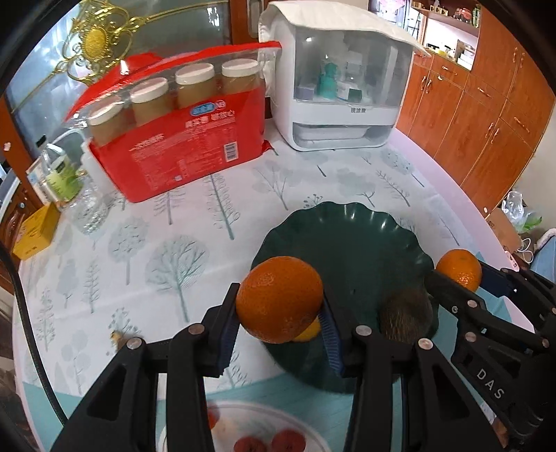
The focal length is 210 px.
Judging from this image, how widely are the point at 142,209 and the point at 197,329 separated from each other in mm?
330

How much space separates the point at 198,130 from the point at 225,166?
0.318ft

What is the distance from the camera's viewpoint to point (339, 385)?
0.169 meters

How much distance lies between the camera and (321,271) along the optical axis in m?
0.255

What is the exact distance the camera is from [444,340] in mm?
198

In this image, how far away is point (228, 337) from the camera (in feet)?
0.266

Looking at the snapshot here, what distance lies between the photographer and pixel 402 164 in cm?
39.1

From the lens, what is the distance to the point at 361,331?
0.247ft

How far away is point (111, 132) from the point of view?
0.198 metres

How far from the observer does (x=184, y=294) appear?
0.801 feet

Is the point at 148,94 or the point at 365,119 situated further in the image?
the point at 365,119

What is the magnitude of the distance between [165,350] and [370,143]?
0.495 meters

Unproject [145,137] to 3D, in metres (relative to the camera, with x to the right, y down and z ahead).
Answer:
(-0.182, -0.136, 0.234)

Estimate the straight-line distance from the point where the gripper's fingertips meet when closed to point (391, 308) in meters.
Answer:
0.135

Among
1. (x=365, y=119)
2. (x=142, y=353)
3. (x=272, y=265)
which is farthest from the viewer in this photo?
(x=365, y=119)

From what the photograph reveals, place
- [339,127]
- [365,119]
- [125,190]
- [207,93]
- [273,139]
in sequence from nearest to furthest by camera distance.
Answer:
[207,93], [125,190], [365,119], [339,127], [273,139]

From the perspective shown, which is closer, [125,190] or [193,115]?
[193,115]

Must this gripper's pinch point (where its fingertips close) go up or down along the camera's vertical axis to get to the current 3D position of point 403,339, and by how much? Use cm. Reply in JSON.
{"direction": "down", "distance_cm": 6.8}

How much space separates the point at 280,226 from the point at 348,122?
23.5cm

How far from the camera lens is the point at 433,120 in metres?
1.253

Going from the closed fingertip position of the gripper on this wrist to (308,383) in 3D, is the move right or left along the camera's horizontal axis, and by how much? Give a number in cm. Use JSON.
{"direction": "right", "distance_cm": 3.1}

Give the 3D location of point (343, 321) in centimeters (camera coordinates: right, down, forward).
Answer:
(2.9, 3.7, 8.4)

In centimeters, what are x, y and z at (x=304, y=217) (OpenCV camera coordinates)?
(3.7, -2.4, 28.0)

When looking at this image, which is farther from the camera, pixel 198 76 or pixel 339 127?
pixel 339 127

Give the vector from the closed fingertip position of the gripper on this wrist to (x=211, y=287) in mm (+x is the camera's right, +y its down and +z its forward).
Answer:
(-80, 29, 120)

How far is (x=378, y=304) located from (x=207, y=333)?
220mm

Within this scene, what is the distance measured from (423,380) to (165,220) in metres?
0.352
